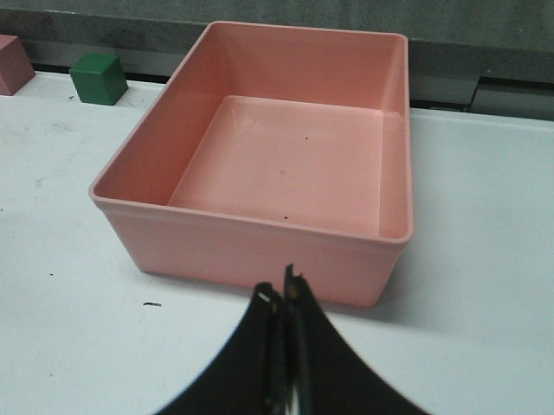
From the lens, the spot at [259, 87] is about 57.7 cm away.
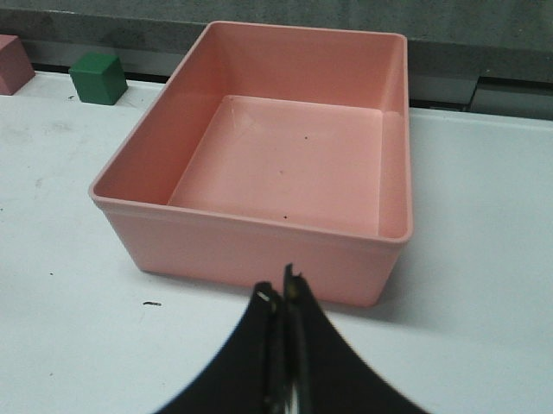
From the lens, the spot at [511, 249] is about 40.7 cm away.
